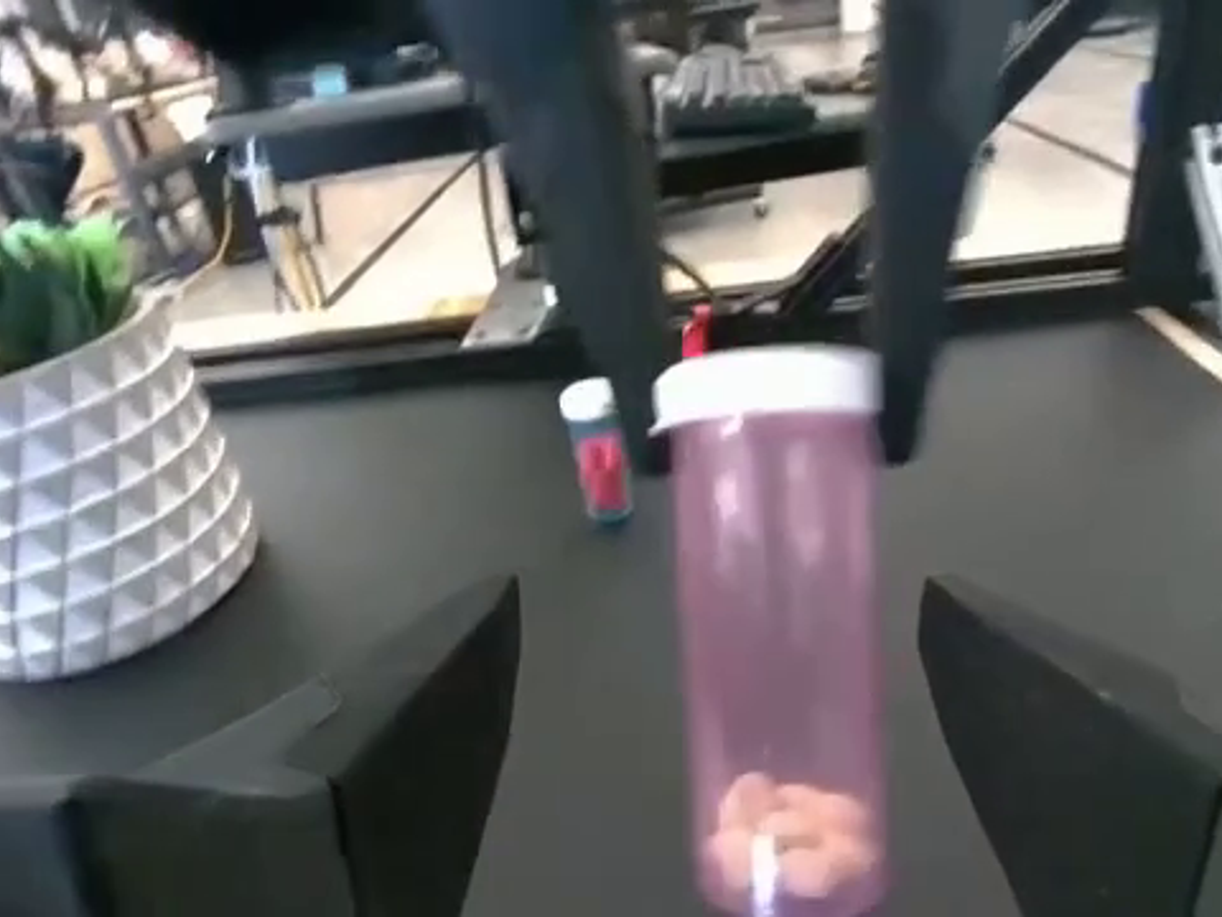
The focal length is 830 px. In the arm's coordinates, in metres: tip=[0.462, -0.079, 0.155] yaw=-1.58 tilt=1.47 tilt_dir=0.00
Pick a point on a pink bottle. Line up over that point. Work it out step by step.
Pink bottle: pixel (770, 408)
Spot straight below the gripper: (725, 609)
Offset right in the image ≈ 0.006 m
Offset up in the image ≈ -0.004 m
Image right, in the arm's axes = (cos(yaw), sin(yaw)) = (cos(-1.58), sin(-1.58)) = (-0.009, -1.000)
Image up, in the arm's axes = (-sin(yaw), cos(yaw)) = (1.000, -0.009)
Move = offset right × image right + offset up × image up = 0.006 × (-0.009, -1.000) + (-0.004) × (1.000, -0.009) = (-0.004, -0.006) m
Target = tip + move = (0.462, -0.079) + (-0.004, -0.006) = (0.458, -0.085) m
Length of the move = √((-0.004)² + (-0.006)²) = 0.007 m
Lined up before moving (within 0.02 m)? 0.007 < 0.02, so yes
